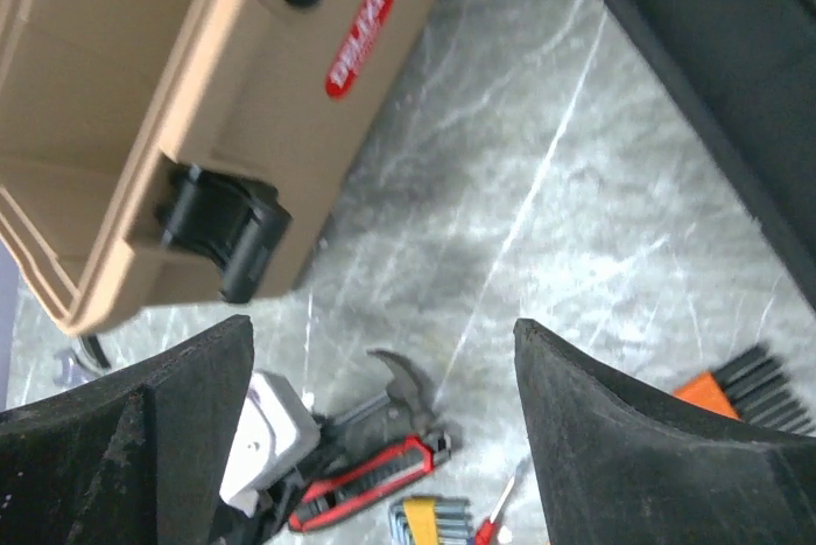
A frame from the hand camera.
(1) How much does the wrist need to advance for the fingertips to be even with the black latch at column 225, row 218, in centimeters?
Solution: 10.9
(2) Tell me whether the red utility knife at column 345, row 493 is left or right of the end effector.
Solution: left
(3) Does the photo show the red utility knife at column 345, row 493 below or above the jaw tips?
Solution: below
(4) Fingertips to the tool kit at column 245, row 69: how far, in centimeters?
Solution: 15.2
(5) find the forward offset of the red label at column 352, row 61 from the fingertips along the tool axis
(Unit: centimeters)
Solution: 21.8
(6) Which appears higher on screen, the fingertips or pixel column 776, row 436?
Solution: the fingertips
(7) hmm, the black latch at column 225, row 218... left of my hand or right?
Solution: left
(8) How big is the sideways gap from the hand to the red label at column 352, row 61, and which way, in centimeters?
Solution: left by 2.5
